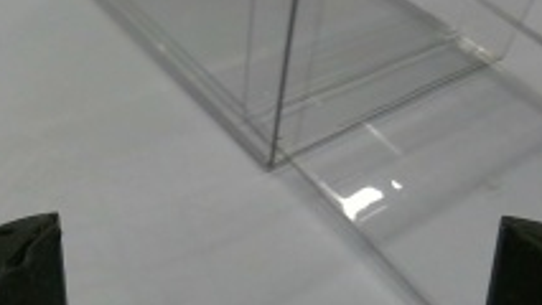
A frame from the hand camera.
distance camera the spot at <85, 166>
0.224 metres
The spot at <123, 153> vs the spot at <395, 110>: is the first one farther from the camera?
no
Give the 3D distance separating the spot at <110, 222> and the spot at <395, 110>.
0.145 metres
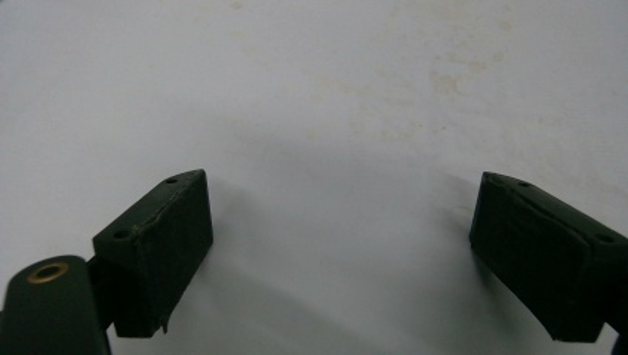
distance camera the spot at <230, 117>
0.133 metres
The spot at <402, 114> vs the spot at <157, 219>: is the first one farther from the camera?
yes
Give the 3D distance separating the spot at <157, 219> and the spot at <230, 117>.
0.073 metres
